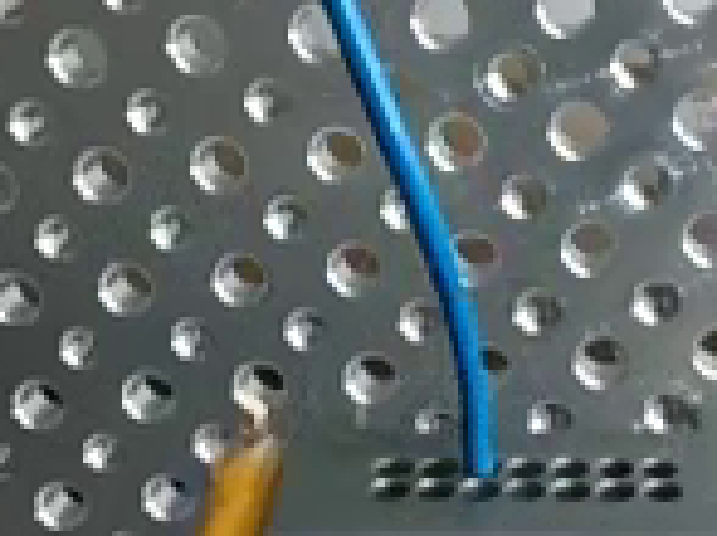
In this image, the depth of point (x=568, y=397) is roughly 0.249 m.
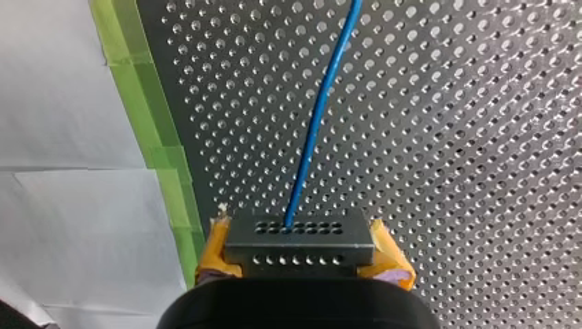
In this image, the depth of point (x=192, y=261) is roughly 0.537 m.
